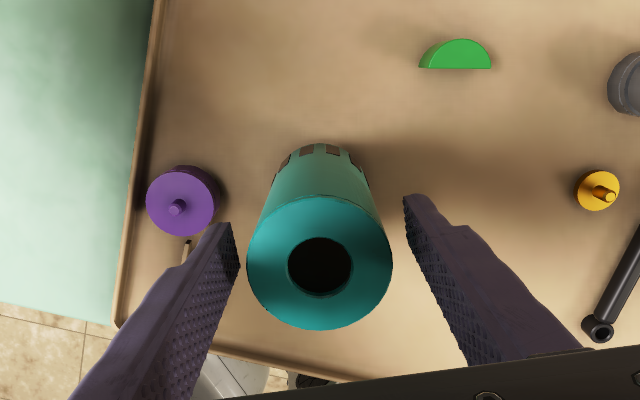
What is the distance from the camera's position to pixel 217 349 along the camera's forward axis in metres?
0.307

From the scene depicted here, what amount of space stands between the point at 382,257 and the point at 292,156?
10.6cm

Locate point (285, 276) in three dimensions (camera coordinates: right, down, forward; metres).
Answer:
(-0.014, 0.030, 0.173)

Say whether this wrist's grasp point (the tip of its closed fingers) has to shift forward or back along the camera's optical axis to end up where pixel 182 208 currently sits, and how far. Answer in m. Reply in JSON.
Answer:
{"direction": "forward", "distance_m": 0.049}

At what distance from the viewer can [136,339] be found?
11.8 cm

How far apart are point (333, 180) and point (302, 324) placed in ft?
0.202

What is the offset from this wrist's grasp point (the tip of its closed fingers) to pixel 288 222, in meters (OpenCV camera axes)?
(-0.012, -0.007, -0.042)

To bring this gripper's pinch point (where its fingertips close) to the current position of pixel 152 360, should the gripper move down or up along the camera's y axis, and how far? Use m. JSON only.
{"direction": "down", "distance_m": 0.025}

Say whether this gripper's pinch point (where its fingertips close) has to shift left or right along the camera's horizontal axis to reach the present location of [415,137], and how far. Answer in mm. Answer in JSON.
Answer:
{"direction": "right", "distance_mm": 59}

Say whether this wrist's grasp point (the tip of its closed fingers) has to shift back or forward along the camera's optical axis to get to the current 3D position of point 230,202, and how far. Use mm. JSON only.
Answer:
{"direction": "forward", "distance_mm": 75}

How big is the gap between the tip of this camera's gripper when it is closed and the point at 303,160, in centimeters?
4.3

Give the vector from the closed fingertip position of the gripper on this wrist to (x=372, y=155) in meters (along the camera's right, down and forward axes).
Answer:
(0.033, -0.043, 0.065)

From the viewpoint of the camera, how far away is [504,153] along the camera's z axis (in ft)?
0.894

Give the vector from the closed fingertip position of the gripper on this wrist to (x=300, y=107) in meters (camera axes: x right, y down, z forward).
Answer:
(-0.012, -0.071, 0.056)

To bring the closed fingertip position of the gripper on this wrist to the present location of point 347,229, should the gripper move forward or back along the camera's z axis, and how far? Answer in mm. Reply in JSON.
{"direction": "back", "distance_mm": 41}

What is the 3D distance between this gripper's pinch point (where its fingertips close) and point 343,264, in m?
0.028

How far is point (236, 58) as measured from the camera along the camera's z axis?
10.07 inches

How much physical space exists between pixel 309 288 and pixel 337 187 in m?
0.056

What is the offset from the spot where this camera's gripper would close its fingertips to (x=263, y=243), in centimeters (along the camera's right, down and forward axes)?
(-2.2, 0.2, -3.9)

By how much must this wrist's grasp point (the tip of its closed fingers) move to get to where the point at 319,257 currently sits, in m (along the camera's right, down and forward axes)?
(0.000, 0.017, 0.033)
